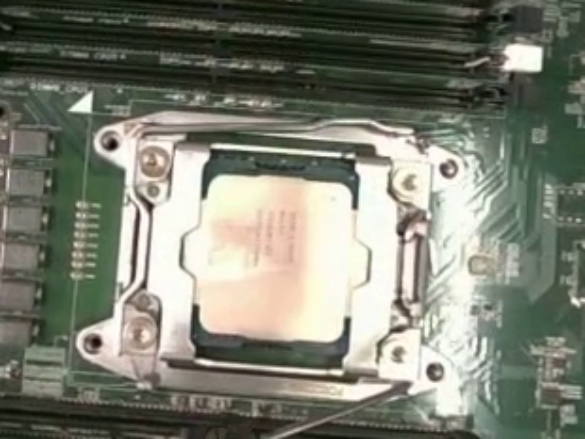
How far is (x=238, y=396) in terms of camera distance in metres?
0.207

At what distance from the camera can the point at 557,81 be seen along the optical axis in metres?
0.222

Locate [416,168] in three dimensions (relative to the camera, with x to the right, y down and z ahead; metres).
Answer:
(0.033, -0.014, 0.210)

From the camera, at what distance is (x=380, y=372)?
0.687ft

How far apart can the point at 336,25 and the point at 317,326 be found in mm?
82

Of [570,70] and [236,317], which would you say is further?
[570,70]

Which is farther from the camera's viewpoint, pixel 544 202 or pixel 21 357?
pixel 544 202

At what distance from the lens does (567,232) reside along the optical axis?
22.3 cm

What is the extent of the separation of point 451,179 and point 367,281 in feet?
0.125

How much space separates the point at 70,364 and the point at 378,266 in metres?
0.087

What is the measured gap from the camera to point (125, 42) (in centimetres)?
20.0

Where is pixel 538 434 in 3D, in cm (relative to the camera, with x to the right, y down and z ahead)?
(6.6, 5.9, 22.3)

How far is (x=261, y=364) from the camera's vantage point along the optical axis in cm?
20.7

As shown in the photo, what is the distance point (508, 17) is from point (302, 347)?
0.338 feet

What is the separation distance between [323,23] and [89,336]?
0.108m

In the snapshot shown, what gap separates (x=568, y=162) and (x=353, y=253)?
0.068m

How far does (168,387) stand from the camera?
0.672 ft

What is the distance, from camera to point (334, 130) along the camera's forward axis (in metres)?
0.210

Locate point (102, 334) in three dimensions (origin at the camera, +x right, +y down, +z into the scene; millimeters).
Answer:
(-52, 31, 201)

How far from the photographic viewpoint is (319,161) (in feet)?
0.683
